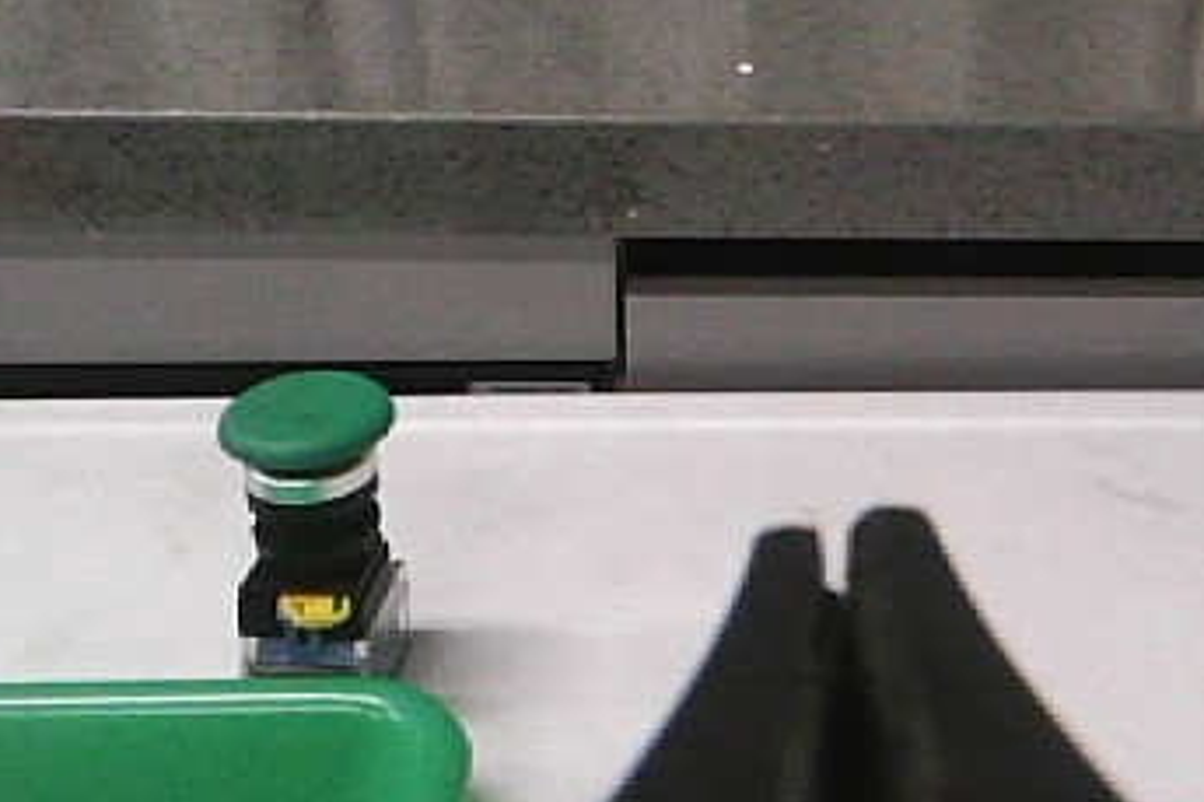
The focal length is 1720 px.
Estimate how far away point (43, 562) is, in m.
0.472
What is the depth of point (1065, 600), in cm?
46.6
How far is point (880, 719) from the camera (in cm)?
8.7
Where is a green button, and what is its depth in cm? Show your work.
Position in the image: (309, 523)
Opposite edges: (303, 372), (321, 669)
Size in the image = √((321 − 303)² + (669 − 372)²) = 298 px
Physical size ≈ 6.8 cm
Distance from the camera = focal length × physical size / size in the image = 1720 × 6.8 / 298 = 39.2 cm
